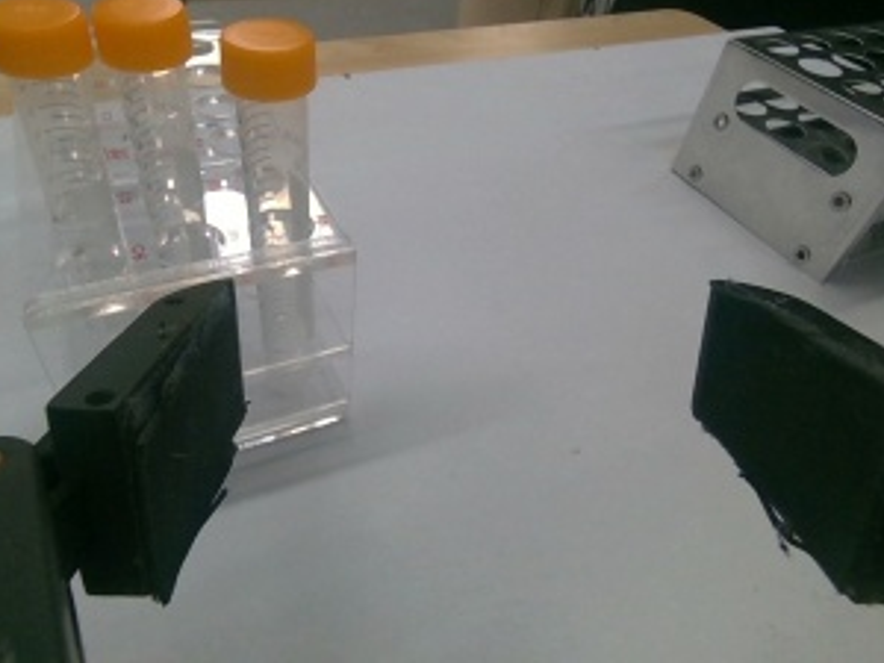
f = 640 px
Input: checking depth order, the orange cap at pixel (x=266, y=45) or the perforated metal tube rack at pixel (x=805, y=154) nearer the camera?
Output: The orange cap
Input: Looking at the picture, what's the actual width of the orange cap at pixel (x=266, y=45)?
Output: 19 mm
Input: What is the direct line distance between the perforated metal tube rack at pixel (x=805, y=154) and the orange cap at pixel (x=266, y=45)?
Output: 261 mm
